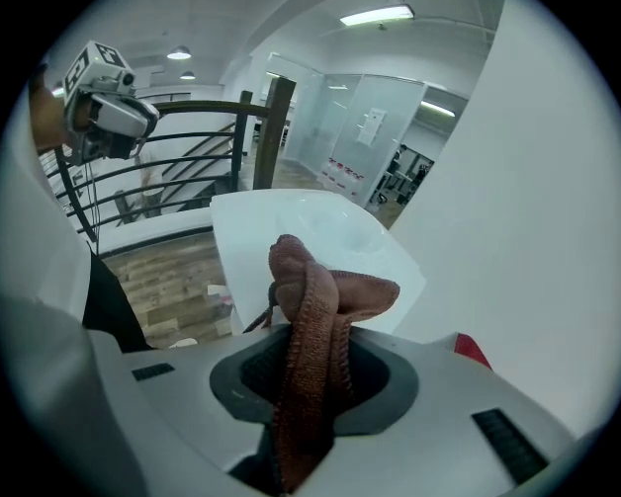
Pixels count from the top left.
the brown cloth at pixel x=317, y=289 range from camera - 87 millimeters
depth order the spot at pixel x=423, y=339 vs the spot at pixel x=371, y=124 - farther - the spot at pixel x=371, y=124
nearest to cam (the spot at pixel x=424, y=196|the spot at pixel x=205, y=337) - the spot at pixel x=424, y=196
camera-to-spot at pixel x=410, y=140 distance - 3940 millimeters
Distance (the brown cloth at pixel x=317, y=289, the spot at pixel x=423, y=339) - 546 millimeters
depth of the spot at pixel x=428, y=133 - 3401 millimeters
